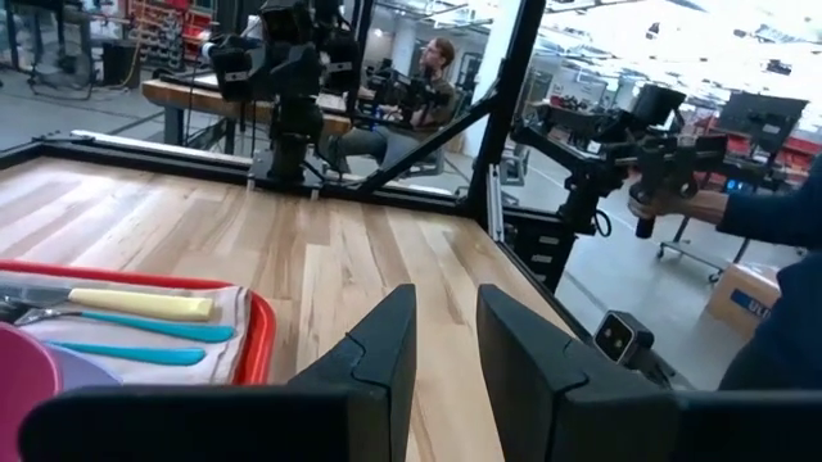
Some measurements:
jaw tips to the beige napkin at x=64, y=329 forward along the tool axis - 164 millimetres
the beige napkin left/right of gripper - left
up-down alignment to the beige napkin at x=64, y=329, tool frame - down 115 millimetres
